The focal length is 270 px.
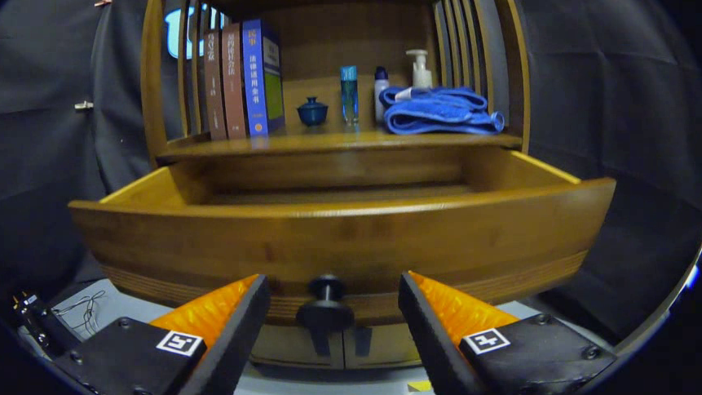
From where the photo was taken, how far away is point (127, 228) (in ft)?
0.534

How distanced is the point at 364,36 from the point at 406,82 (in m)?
0.173

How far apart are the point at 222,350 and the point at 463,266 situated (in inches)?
6.63

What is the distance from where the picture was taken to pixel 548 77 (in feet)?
2.055

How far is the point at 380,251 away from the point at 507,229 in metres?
0.095

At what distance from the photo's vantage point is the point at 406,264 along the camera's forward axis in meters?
0.176

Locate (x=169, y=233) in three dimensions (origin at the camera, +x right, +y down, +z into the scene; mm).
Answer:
(-132, 33, 162)

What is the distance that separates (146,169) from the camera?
981 mm

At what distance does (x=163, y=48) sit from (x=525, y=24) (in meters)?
1.482

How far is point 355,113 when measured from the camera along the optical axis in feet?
1.786

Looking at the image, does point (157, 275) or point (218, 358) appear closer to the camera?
point (218, 358)

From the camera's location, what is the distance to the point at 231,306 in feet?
0.356

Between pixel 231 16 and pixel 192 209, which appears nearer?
pixel 192 209

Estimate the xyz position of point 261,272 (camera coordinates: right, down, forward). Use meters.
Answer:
(-0.062, 0.062, 0.175)

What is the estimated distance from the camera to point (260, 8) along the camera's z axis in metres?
0.483

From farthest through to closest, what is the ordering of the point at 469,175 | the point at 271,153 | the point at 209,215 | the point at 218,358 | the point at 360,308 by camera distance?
the point at 469,175 → the point at 271,153 → the point at 360,308 → the point at 209,215 → the point at 218,358

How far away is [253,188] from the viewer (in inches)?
16.55

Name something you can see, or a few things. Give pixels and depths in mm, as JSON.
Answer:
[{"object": "folded blue towel", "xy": [440, 112], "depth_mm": 342}, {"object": "small blue lidded cup", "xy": [312, 111], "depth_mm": 519}, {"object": "pump bottle", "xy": [418, 69], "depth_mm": 504}, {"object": "countertop shelf", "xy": [338, 143], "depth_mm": 330}, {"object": "wooden drawer", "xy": [338, 241], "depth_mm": 166}, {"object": "blue bottle", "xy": [349, 94], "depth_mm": 518}]
